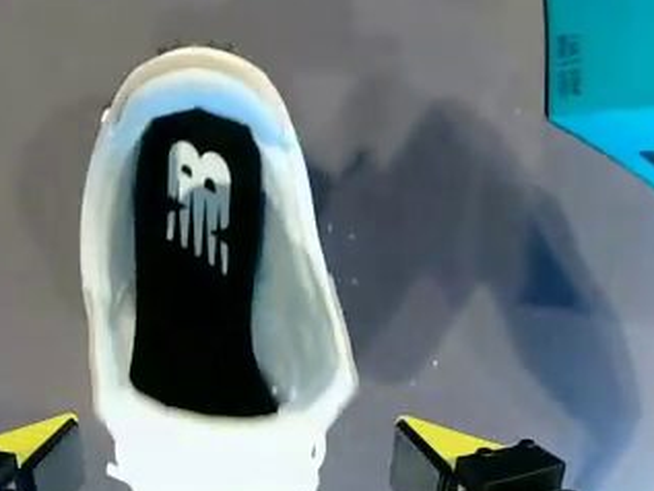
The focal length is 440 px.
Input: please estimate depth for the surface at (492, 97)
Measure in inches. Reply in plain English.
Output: The surface at (492, 97) lies at roughly 11.0 inches from the camera.
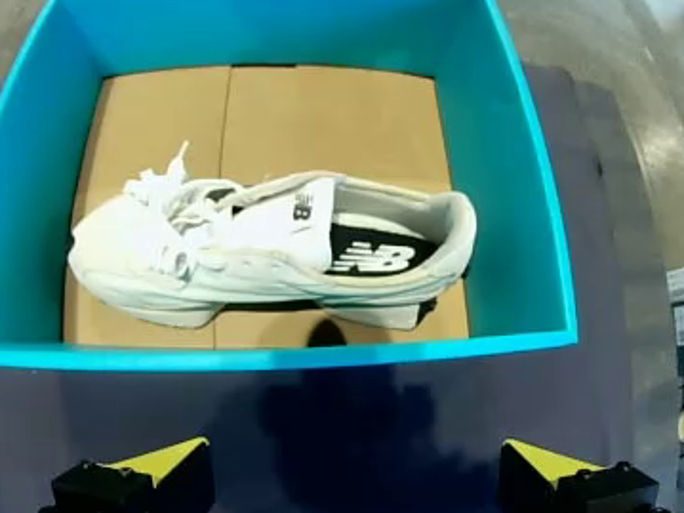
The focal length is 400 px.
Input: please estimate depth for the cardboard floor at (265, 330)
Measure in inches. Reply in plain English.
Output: The cardboard floor at (265, 330) lies at roughly 12.0 inches from the camera.
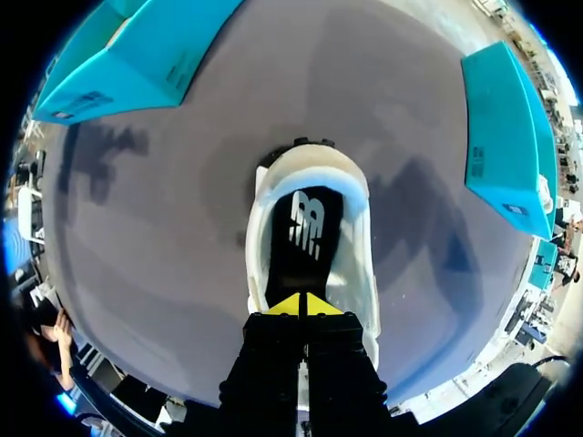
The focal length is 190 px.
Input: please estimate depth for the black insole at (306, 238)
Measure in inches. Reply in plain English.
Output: The black insole at (306, 238) lies at roughly 6.5 inches from the camera.
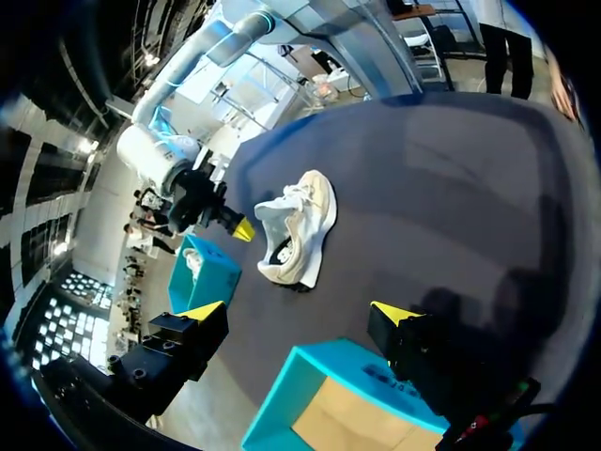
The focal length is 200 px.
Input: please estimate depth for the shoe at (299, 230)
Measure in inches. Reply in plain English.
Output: The shoe at (299, 230) lies at roughly 15.2 inches from the camera.
